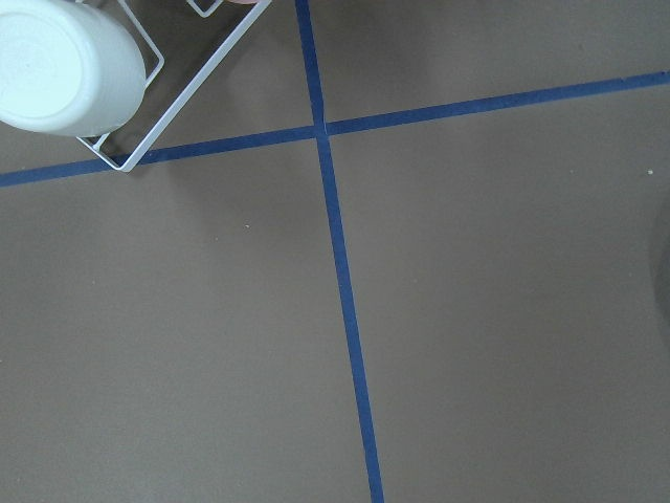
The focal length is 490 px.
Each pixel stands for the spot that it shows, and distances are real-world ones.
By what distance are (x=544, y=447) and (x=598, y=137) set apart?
24.4cm

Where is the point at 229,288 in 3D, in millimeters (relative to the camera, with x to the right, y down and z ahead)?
(-81, 26, 374)

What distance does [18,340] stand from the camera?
37.4 centimetres

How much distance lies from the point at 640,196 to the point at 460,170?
140 millimetres

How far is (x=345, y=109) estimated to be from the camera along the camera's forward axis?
0.368 meters

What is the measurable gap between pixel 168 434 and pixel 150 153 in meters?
0.216

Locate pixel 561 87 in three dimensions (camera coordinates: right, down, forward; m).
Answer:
(0.171, -0.126, 0.368)

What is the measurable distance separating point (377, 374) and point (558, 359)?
142 millimetres

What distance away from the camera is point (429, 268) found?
0.375 metres

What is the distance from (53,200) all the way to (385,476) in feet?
1.090

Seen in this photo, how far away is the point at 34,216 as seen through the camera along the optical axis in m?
0.369

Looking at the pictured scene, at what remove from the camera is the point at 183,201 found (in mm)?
370

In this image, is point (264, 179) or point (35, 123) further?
point (264, 179)

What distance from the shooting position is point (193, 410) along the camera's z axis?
1.241ft

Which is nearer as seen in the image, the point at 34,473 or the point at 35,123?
the point at 35,123

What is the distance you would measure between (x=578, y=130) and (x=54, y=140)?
0.397 meters

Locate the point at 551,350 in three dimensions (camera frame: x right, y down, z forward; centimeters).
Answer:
(16.8, 7.5, 37.9)

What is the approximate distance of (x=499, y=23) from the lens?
0.365m

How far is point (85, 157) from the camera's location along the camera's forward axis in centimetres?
36.7

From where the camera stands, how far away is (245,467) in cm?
38.1
